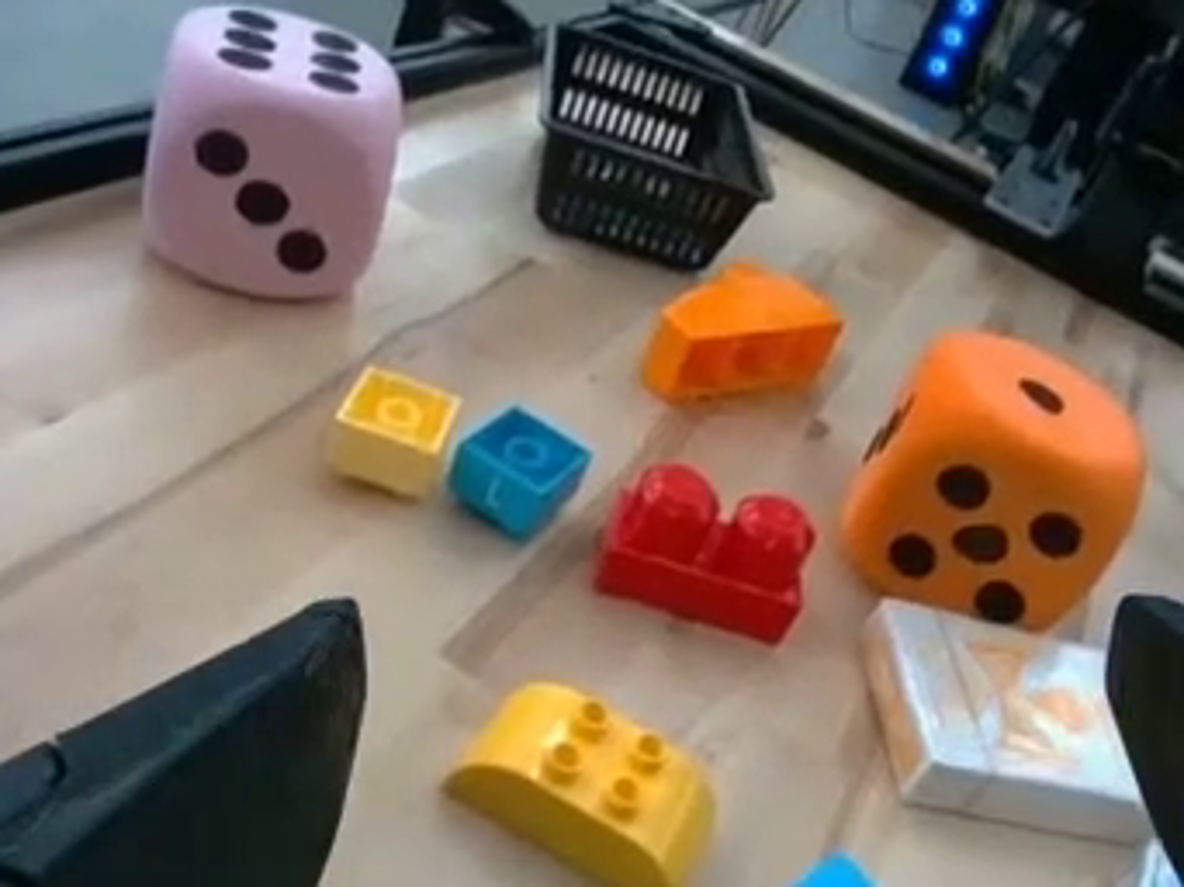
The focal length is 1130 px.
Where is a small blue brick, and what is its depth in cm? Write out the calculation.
Location: (517, 459)
Edges: (467, 438), (562, 501)
Size in the image = sqrt((562 - 467)^2 + (501 - 438)^2) = 114 px
Real size: about 3.7 cm
Depth = focal length * real size / size in the image = 1130 * 3.7 / 114 = 36.7 cm
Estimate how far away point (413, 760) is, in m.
0.28
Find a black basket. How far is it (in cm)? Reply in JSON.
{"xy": [656, 171], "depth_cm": 50.5}
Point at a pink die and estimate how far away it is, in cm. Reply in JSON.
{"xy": [271, 157], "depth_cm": 37.2}
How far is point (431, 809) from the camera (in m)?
0.27
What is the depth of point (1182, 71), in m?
0.65
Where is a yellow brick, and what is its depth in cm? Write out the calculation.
Location: (396, 417)
Edges: (338, 417), (445, 447)
Size in the image = sqrt((445 - 338)^2 + (447 - 417)^2) = 111 px
Real size: about 3.3 cm
Depth = focal length * real size / size in the image = 1130 * 3.3 / 111 = 33.6 cm
